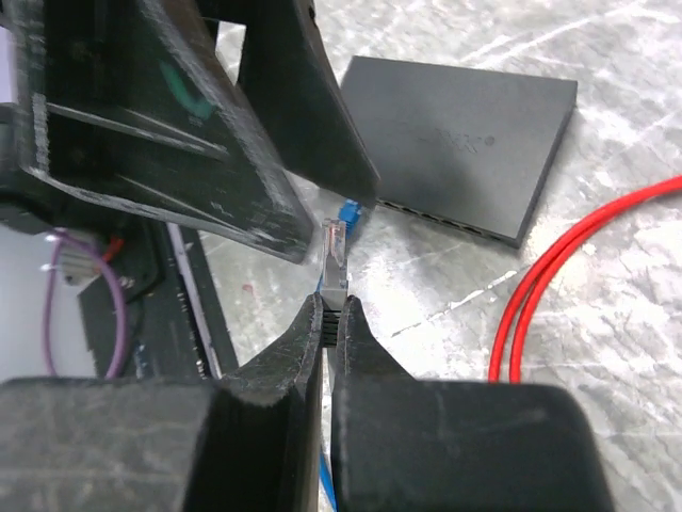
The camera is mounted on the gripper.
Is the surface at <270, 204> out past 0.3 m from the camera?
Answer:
no
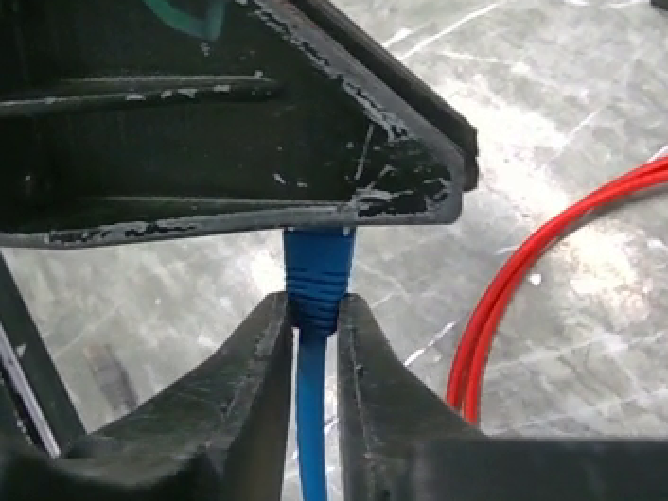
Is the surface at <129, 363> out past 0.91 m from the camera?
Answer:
no
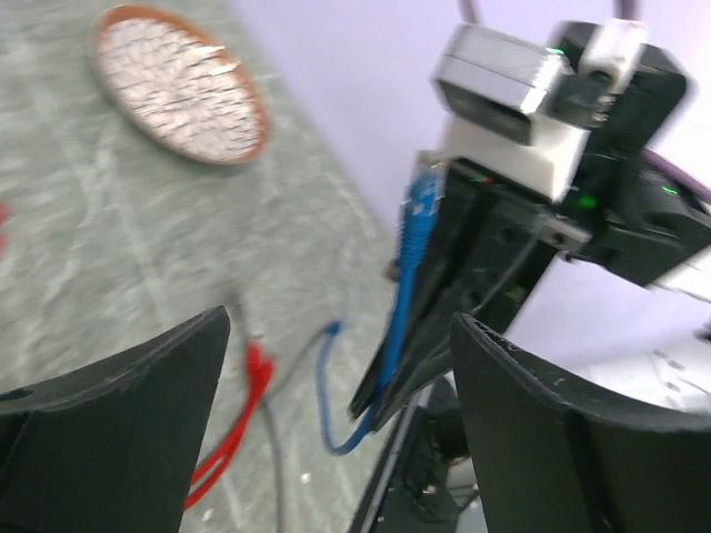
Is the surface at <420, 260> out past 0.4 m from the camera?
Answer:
no
